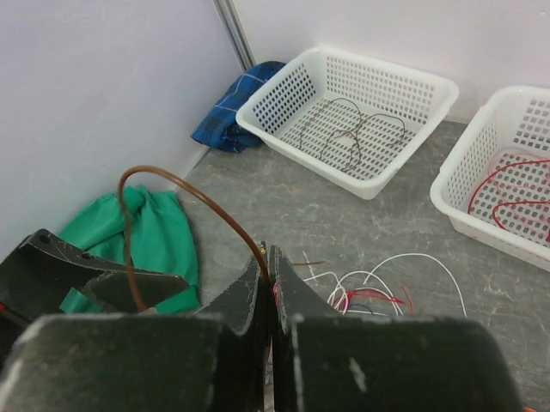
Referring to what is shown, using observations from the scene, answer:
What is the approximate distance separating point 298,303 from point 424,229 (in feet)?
1.709

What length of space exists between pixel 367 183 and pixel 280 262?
412mm

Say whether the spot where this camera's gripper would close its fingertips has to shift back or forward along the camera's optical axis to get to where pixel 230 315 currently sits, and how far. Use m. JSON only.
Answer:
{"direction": "back", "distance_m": 0.073}

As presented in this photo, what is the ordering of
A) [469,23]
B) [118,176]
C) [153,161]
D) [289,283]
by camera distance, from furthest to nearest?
[153,161]
[118,176]
[469,23]
[289,283]

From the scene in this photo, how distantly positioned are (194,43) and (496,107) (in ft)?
2.024

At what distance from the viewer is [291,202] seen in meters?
0.654

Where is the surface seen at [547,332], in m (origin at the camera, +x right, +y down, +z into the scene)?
(0.351, 0.161, 0.425)

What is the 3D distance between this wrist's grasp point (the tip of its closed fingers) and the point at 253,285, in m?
0.051

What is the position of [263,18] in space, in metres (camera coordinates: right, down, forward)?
(-0.023, -0.430, 0.761)

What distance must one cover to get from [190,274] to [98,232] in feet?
0.654

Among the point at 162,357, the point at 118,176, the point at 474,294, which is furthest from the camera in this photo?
the point at 118,176

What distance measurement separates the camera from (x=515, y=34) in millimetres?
501

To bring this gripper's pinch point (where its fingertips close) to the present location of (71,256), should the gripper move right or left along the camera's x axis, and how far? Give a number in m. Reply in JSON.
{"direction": "left", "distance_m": 0.153}

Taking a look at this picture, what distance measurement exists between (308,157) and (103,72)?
0.423m

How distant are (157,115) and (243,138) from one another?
0.199 meters

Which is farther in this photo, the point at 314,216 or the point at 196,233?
the point at 196,233

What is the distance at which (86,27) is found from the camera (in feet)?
1.909

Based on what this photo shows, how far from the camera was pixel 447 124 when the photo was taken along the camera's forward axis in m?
0.648

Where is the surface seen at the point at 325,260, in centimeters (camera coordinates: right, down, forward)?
(8.8, 9.1, 56.9)

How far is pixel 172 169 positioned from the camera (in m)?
0.828

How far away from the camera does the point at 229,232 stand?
660mm

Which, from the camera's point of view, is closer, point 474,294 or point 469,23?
point 474,294

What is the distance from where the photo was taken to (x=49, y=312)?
0.790ft

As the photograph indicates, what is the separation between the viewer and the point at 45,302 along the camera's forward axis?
24.2cm

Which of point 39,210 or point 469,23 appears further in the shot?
point 39,210

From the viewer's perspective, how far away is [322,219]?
0.614m

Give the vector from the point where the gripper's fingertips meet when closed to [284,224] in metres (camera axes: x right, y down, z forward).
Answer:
(0.024, 0.013, 0.483)
